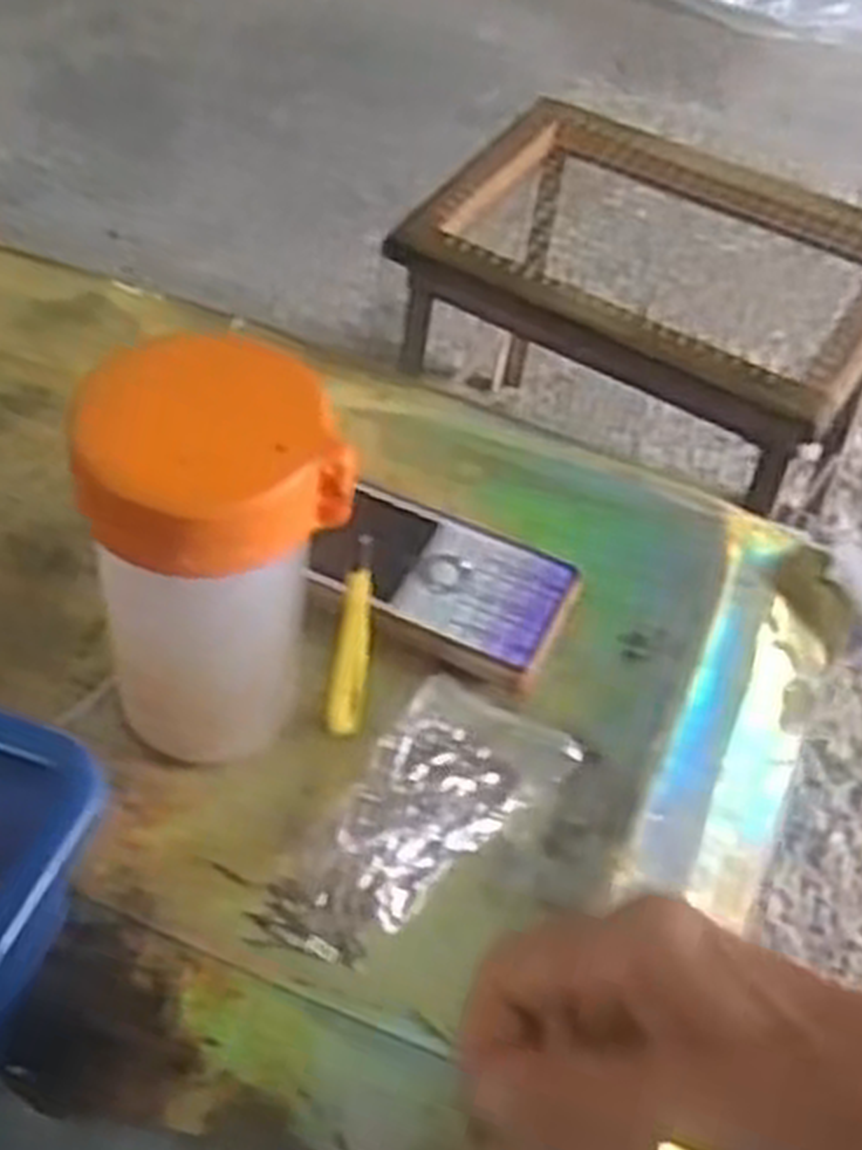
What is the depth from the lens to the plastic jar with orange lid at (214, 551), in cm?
40.9
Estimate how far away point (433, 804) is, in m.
0.426
